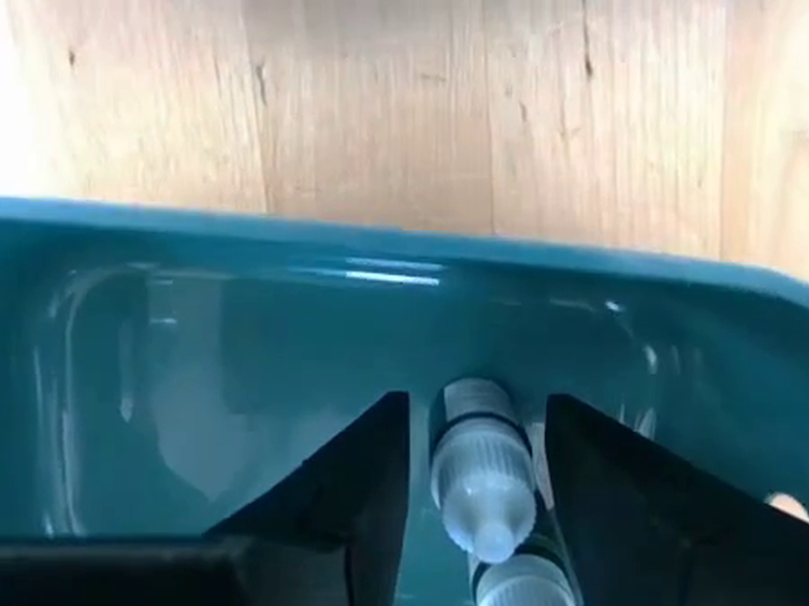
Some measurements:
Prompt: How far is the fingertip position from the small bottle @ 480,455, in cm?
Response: 1.5 cm

